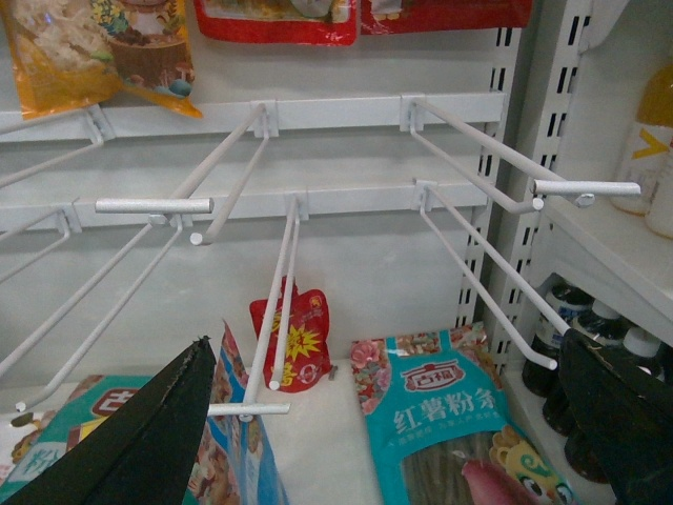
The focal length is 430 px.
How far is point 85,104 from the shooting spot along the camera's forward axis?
1.274 ft

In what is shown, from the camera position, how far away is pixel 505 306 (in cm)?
63.2

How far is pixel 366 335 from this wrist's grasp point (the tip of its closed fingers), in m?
0.533

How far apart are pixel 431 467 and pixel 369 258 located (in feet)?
0.847

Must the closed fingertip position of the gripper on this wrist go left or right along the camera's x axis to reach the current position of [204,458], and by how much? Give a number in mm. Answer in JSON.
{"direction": "left", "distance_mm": 97}

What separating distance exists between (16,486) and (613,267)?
0.614 metres

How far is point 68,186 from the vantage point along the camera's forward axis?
1.502 ft

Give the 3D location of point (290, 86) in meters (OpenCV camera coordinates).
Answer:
(-0.057, -0.180, 0.431)

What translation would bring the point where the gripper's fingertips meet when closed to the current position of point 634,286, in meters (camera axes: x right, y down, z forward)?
(0.249, -0.001, 0.275)

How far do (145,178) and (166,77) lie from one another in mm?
135

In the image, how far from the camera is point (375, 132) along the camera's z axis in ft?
1.540

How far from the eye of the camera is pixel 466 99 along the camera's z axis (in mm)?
443

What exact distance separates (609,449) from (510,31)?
475mm

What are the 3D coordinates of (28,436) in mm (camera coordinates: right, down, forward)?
(-384, 210, 507)

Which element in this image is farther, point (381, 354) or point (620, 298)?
point (381, 354)

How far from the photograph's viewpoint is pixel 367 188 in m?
0.480

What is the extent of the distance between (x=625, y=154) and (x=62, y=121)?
0.601 meters

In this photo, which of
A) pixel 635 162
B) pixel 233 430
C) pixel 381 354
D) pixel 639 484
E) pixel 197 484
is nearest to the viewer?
pixel 639 484

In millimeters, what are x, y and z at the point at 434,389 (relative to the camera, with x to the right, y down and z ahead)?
(110, 158, 526)

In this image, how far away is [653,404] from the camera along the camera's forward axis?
0.073 meters

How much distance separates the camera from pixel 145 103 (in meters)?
0.415

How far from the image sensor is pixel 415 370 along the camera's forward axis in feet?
1.858

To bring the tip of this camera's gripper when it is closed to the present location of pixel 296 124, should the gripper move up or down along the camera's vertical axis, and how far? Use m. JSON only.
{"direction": "up", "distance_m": 0.164}

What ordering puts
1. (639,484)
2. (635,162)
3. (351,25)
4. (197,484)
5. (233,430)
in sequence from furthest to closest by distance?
(635,162)
(351,25)
(233,430)
(197,484)
(639,484)

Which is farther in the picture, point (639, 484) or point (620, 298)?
point (620, 298)

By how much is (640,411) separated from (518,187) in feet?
1.691

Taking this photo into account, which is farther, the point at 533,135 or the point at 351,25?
the point at 533,135
